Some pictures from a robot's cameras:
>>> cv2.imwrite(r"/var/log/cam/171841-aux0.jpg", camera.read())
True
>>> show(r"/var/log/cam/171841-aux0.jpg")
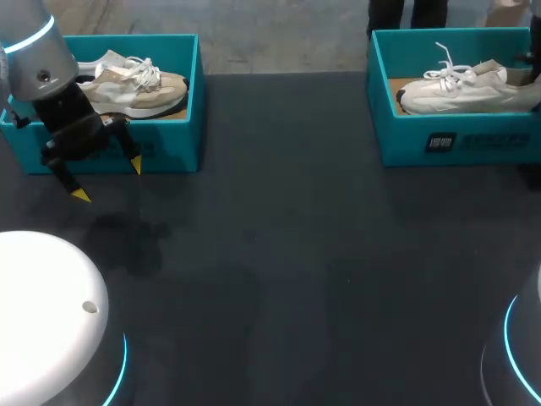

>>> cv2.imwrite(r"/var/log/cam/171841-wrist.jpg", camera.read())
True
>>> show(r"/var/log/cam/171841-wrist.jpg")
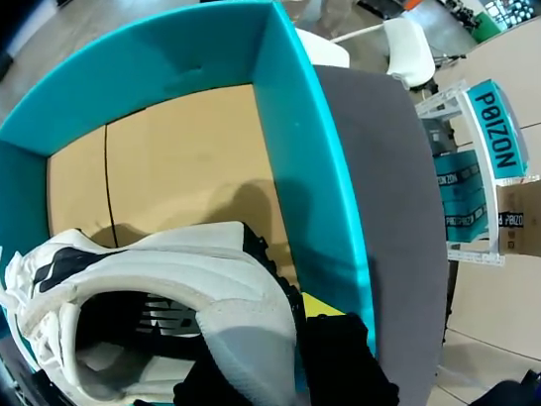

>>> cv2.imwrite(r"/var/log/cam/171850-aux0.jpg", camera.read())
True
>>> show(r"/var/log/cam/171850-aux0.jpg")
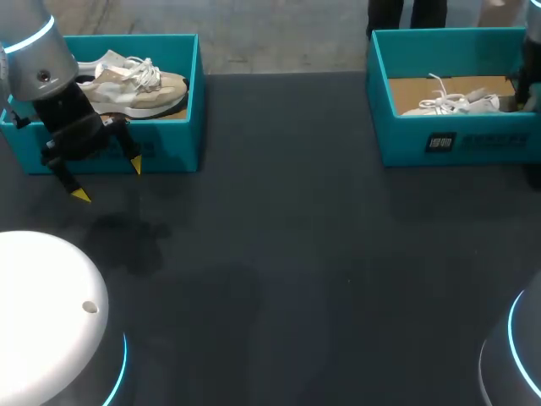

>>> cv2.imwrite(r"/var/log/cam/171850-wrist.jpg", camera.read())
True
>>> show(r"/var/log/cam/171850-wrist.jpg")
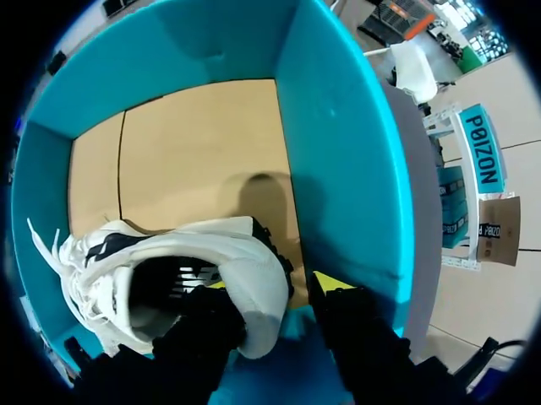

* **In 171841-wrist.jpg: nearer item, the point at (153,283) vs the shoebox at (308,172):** the point at (153,283)
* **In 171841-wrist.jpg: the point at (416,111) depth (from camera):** 0.315 meters
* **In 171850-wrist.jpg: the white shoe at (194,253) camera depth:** 0.078 meters
